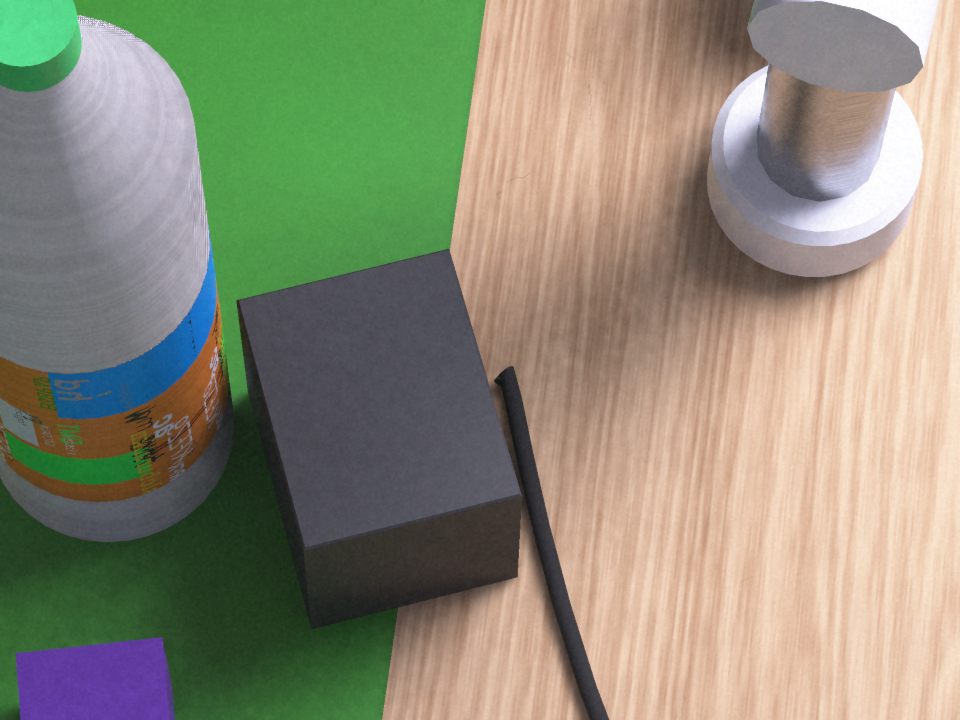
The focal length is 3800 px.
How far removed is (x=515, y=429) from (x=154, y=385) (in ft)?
0.57

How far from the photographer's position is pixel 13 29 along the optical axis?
3.548 feet

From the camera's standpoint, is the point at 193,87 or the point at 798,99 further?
the point at 193,87

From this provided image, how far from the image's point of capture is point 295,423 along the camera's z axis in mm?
1281

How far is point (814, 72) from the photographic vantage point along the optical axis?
1.26 m

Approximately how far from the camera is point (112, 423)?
1.25 m

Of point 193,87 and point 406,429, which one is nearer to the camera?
point 406,429

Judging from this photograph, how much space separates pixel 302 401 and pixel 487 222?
0.485ft

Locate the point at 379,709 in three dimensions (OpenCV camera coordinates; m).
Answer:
(-0.035, 0.122, 1.328)

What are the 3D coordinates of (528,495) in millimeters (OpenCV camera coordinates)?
(17, 48, 1353)

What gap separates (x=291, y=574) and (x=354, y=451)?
0.286ft

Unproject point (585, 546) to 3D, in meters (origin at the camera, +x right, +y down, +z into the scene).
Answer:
(0.038, 0.066, 1.352)

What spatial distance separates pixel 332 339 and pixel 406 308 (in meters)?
0.03

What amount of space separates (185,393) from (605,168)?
0.22 meters

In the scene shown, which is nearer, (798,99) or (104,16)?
(798,99)

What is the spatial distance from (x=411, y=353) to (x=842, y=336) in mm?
181

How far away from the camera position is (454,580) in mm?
1331

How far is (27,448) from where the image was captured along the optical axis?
1.28m

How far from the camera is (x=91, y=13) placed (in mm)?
1435

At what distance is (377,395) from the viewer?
1285 millimetres

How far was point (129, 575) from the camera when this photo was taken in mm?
1347
